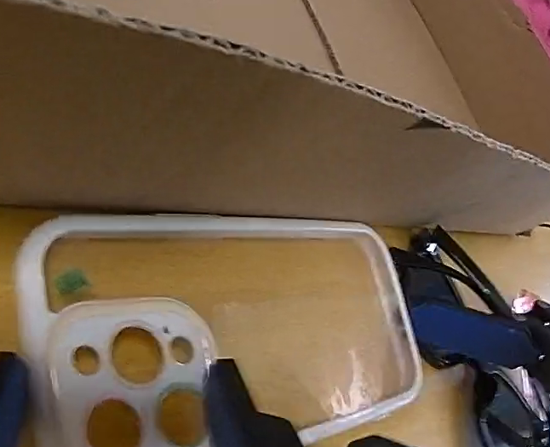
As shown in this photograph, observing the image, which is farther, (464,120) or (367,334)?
(464,120)

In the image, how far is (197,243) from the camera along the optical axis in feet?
0.546

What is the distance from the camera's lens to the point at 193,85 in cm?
8.5

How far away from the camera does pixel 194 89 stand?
0.087 metres

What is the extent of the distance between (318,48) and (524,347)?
17.5cm

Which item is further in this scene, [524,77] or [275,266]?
[524,77]

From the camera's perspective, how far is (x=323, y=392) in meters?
0.175

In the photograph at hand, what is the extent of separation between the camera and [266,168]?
0.132 meters

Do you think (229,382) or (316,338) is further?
(316,338)

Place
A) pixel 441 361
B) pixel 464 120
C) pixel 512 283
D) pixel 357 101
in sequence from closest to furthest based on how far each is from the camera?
1. pixel 357 101
2. pixel 441 361
3. pixel 512 283
4. pixel 464 120

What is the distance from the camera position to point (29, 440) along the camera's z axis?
10.9cm

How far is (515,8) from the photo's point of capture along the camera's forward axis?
34.9 cm

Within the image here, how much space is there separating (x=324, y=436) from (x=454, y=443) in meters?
0.088

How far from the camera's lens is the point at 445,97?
35.9 cm

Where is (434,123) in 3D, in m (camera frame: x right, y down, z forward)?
(0.040, -0.023, 0.122)

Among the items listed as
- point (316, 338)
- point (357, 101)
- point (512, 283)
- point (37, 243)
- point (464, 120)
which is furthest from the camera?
point (464, 120)

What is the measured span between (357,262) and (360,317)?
0.023 meters

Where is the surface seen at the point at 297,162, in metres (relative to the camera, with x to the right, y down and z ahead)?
(0.006, -0.015, 0.132)

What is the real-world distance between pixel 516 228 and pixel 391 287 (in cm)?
15.4

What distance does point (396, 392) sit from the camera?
7.79 inches

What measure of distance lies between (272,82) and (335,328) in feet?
0.399

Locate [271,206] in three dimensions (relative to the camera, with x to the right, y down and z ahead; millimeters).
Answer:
(-1, -5, 168)

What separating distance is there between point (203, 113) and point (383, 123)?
43 mm
